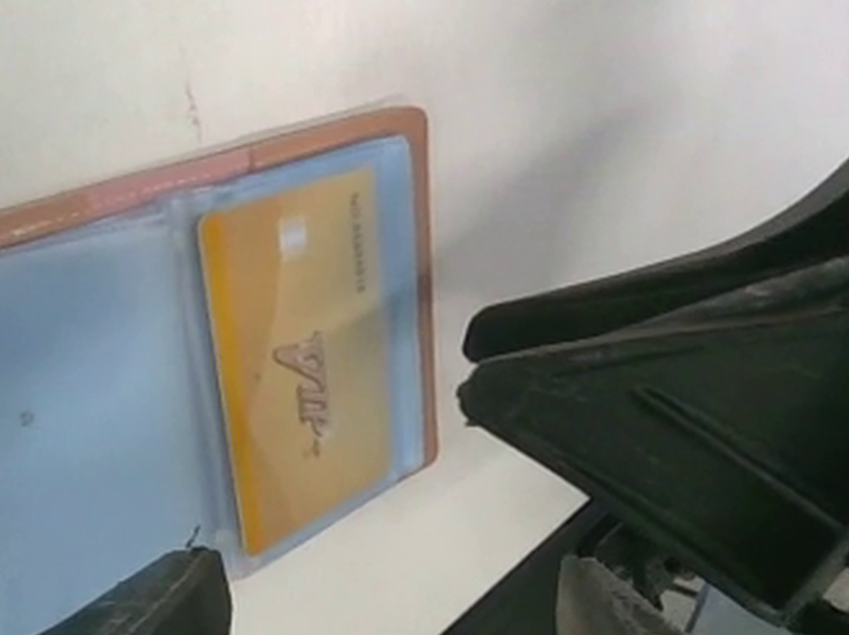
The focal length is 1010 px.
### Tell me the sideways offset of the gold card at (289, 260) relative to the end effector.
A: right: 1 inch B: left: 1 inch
B: left: 1 inch

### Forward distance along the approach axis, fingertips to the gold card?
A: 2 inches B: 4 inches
B: 4 inches

